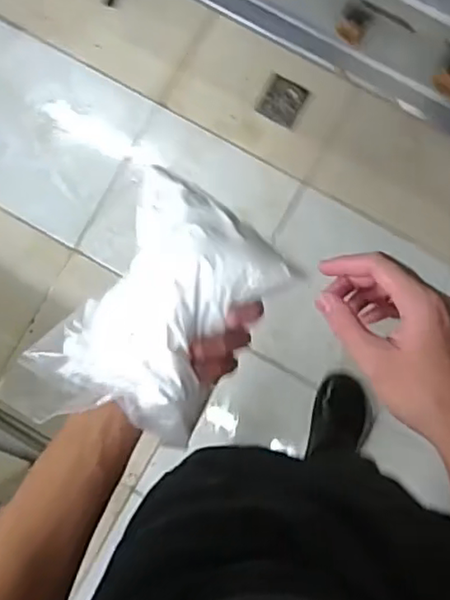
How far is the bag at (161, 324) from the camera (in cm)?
46.2
